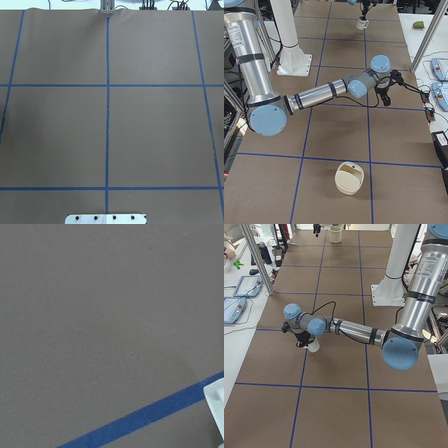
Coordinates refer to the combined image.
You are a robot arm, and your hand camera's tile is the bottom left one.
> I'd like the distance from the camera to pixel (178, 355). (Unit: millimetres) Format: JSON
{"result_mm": 245}
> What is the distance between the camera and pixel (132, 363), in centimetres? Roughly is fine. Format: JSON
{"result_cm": 25}
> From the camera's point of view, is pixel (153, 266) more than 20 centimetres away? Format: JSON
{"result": true}
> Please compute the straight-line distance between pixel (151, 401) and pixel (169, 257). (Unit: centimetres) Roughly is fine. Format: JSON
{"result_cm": 8}
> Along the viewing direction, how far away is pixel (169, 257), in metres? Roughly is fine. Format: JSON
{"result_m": 0.24}
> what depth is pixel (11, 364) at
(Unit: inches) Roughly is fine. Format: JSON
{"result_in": 10}
